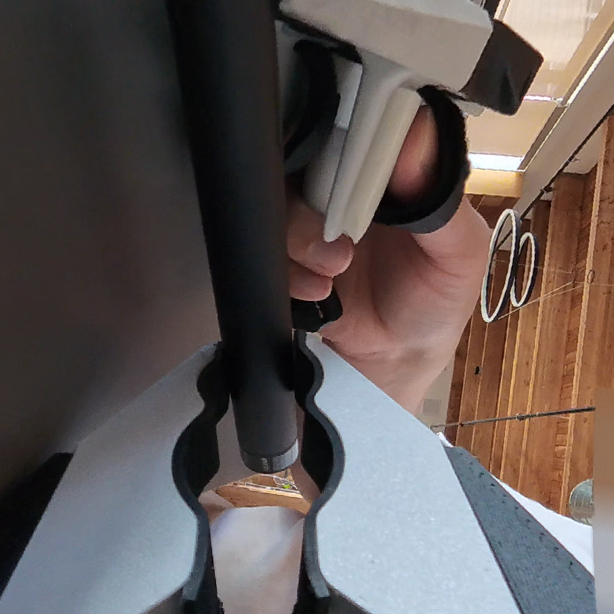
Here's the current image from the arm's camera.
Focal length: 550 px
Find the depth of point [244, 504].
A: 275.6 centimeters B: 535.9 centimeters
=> A
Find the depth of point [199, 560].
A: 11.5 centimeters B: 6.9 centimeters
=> B
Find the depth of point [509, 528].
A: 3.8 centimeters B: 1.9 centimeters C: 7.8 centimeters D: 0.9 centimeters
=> C
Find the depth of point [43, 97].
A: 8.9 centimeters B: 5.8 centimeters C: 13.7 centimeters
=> A
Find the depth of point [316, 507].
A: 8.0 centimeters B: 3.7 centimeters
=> A
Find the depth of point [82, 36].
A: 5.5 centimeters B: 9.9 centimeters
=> B
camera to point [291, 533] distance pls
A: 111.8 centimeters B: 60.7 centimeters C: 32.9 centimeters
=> C
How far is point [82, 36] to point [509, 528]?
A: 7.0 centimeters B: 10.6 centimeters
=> B
